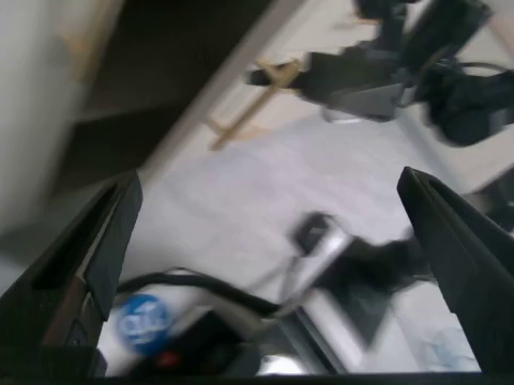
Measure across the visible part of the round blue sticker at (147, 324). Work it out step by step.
Actual size ≈ 11.6 cm
Edge pixels: (120, 316), (168, 331)
Size in the image = sqrt((168 - 120)^2 + (331 - 316)^2) = 50 px
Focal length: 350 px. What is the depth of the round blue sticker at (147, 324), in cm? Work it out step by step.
Depth = focal length * actual size / size in the image = 350 * 11.6 / 50 = 81.2 cm
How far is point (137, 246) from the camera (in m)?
0.889
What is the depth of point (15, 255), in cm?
70.5
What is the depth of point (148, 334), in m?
0.787
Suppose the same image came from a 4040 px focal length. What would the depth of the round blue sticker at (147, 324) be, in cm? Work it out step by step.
Depth = focal length * actual size / size in the image = 4040 * 11.6 / 50 = 937.3 cm
